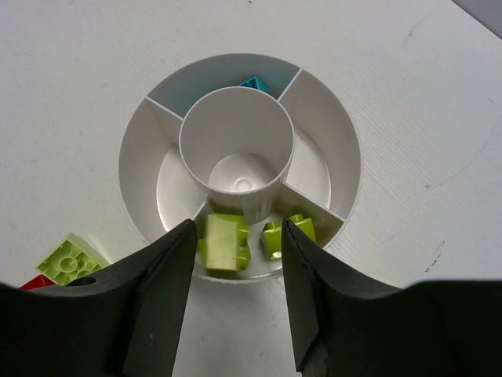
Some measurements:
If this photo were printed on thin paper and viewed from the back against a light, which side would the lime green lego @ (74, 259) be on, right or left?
Right.
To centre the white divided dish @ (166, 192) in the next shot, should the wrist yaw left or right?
Left.
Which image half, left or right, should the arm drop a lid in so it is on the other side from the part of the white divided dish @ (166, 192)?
Right.
